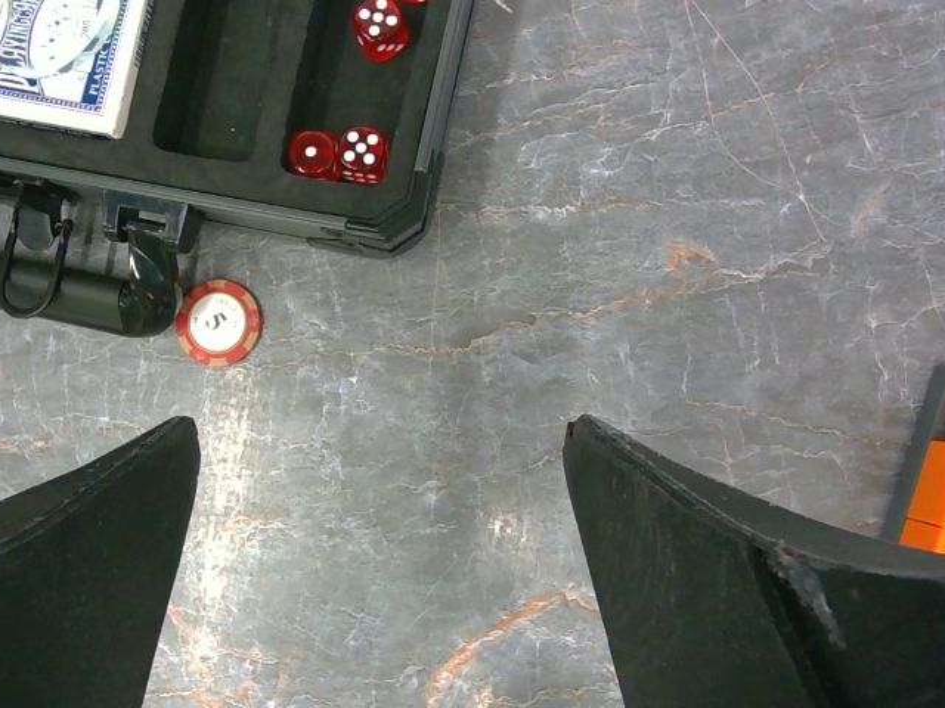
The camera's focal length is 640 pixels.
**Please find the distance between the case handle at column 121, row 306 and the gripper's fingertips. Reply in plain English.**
Around 0.173 meters, I'd say.

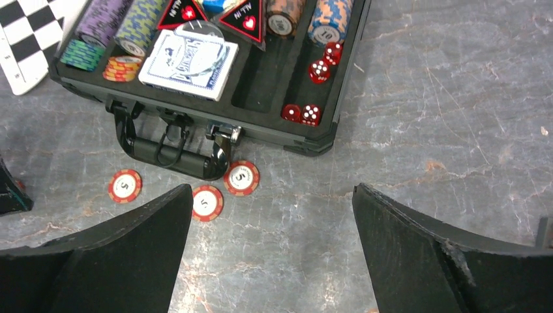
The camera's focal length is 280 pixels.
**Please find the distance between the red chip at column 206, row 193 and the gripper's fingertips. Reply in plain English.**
Around 0.178 meters, I'd say.

